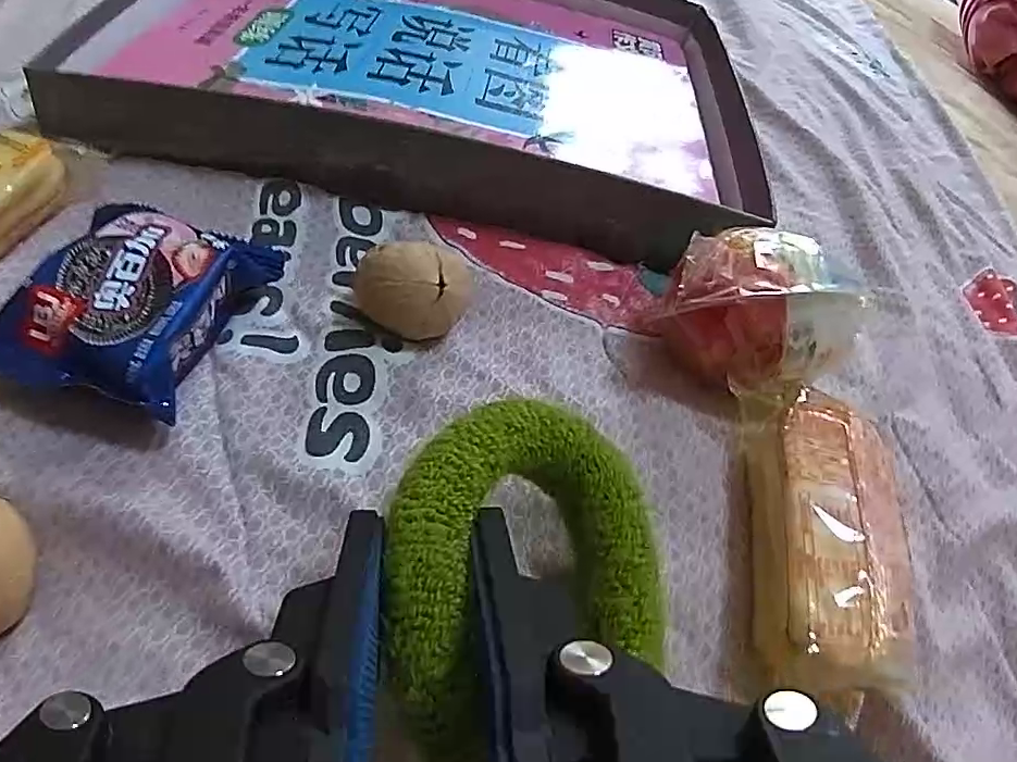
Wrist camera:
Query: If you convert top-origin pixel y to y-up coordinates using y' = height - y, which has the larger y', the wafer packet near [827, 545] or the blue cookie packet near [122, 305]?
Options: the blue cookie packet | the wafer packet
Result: the blue cookie packet
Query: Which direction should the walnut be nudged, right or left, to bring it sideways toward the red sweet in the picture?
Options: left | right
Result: right
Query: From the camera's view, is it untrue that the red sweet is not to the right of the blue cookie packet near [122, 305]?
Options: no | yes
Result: yes
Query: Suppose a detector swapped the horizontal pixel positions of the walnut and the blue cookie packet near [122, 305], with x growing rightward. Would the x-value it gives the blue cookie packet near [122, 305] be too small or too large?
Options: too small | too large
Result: too large
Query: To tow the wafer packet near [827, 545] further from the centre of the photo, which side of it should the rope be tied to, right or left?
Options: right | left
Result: right
